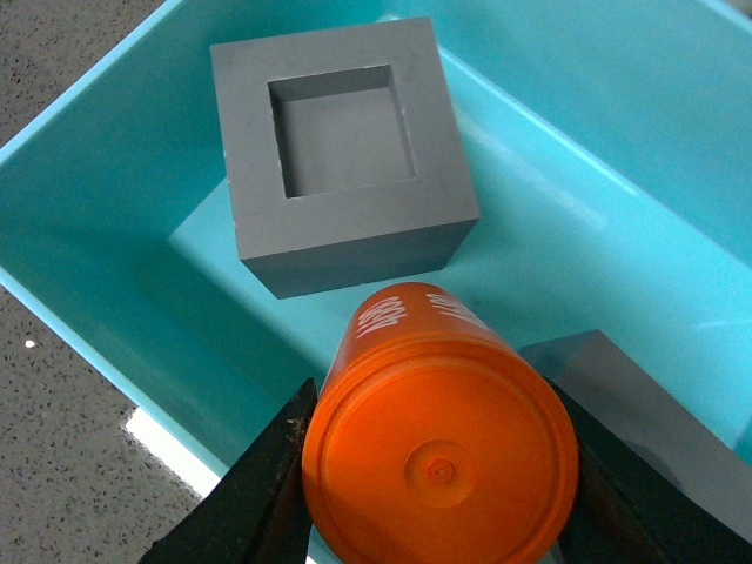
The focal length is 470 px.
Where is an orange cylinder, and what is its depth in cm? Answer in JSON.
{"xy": [440, 451], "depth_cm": 7.6}
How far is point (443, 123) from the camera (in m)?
0.177
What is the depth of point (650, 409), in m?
0.156
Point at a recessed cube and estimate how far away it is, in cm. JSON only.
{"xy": [350, 187], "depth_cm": 17.7}
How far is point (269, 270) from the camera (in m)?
0.183
